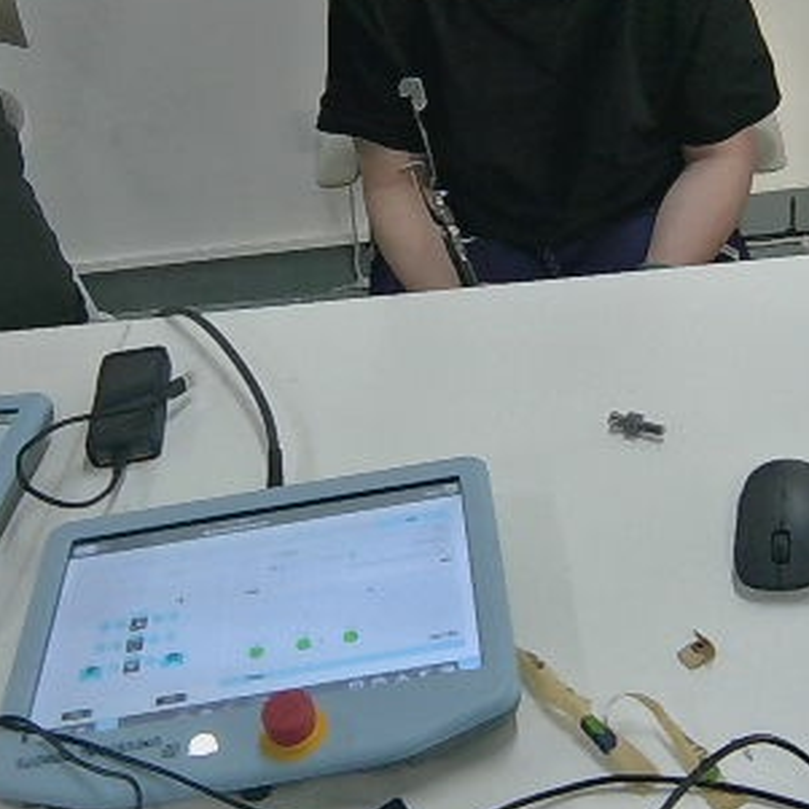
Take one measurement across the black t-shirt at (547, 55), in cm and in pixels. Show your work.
Physical size ≈ 48.9 cm
Edge pixels: (329, 47), (772, 64)
Size in pixels = √((772 − 329)² + (64 − 47)²) = 443 px
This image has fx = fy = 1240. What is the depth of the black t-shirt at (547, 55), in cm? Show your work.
Depth = focal length × physical size / size in pixels = 1240 × 48.9 / 443 = 136.9 cm
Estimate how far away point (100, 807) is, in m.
0.591
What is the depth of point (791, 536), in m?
0.721
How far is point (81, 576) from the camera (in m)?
0.699
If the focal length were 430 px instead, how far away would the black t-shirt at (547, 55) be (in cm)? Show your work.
Depth = focal length × physical size / size in pixels = 430 × 48.9 / 443 = 47.5 cm
